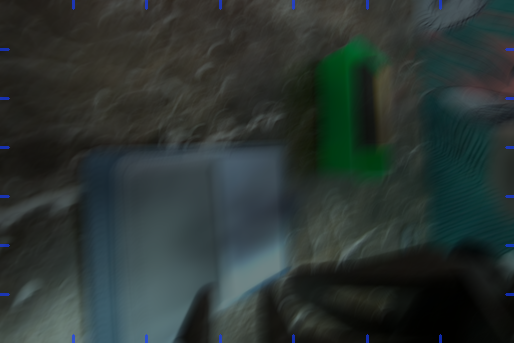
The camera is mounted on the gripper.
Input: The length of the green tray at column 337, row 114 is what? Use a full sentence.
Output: At full length, the green tray at column 337, row 114 measures close to 5.0 inches.
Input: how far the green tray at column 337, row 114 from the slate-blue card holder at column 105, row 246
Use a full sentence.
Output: The segment joining the green tray at column 337, row 114 and the slate-blue card holder at column 105, row 246 has a length of 9.1 inches.
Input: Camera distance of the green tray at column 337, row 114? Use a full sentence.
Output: The distance between the lens and the green tray at column 337, row 114 is 10.7 inches.
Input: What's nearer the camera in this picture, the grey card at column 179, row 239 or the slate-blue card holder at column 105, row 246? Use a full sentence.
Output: Comparing the grey card at column 179, row 239 and the slate-blue card holder at column 105, row 246, the smaller distance from the camera belongs to the slate-blue card holder.
